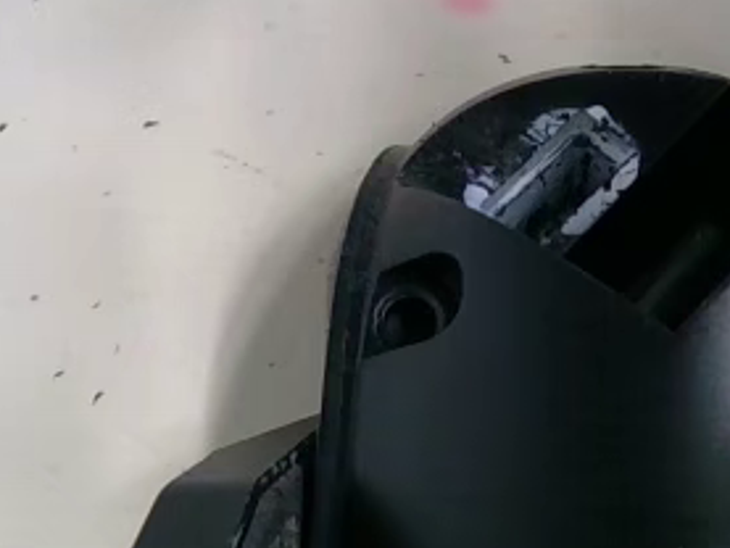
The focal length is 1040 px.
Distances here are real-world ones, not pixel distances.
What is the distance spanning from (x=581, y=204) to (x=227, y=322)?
4.3 cm

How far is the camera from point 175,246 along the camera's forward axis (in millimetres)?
122

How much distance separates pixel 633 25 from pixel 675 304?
0.182ft

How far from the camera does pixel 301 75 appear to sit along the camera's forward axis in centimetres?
13.1

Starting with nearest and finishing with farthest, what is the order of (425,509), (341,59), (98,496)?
1. (425,509)
2. (98,496)
3. (341,59)

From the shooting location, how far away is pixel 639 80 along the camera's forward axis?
99 millimetres

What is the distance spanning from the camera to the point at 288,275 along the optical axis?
11.8 centimetres

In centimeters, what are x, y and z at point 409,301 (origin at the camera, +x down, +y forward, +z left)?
(0.2, 9.0, -0.4)

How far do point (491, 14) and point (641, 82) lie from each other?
0.037 meters

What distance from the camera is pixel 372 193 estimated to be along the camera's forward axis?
0.327 ft

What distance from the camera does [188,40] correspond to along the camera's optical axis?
13.6cm

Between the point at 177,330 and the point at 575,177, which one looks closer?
the point at 575,177

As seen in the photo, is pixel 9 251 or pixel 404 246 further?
pixel 9 251

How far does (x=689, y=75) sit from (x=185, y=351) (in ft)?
0.196

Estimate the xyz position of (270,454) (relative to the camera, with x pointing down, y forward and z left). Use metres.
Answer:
(0.014, 0.084, 0.007)

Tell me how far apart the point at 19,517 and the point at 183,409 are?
0.019 m

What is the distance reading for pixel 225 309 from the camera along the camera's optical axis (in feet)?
0.384

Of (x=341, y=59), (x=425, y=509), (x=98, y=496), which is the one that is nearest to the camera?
(x=425, y=509)

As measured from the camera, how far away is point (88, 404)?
0.374ft

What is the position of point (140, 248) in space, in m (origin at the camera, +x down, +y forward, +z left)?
(-0.003, 0.122, 0.025)

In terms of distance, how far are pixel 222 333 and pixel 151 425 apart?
0.040 ft

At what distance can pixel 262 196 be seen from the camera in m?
0.123

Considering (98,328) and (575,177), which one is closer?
(575,177)
